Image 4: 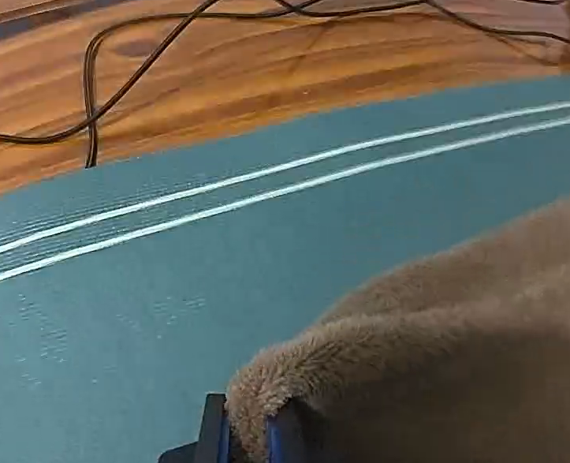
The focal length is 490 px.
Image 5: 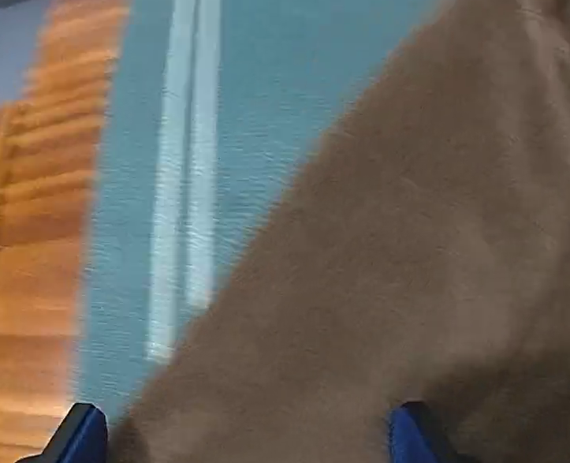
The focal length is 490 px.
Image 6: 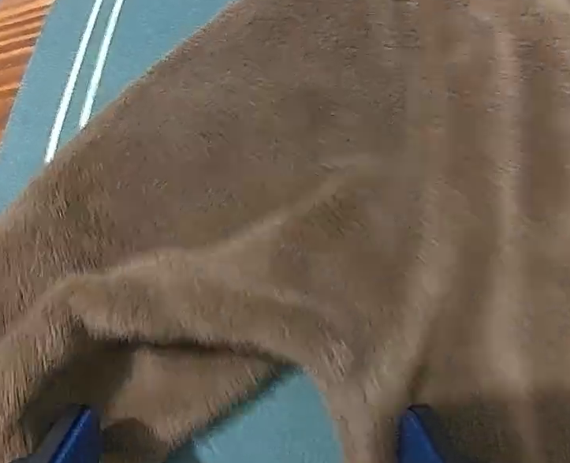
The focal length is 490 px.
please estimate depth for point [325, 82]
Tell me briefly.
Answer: Close to 15.9 centimeters.
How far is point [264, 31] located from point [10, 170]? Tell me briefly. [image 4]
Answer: Estimated: 19.4 centimeters.
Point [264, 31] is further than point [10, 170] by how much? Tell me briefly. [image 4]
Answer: It's 9.0 centimeters farther away.
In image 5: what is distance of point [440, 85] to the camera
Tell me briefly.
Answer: The depth is 13.8 centimeters.
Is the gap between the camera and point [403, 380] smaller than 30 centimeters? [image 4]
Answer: yes
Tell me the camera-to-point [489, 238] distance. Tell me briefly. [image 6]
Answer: 13.5 centimeters from the camera.
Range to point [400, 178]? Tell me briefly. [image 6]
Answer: About 14.5 centimeters.
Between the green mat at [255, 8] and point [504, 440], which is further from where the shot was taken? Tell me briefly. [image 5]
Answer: That's the green mat at [255, 8].
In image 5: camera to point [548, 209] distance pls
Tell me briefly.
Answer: Approximately 12.2 centimeters.
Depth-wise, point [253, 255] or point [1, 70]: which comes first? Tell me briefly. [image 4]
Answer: Point [253, 255] is nearer.
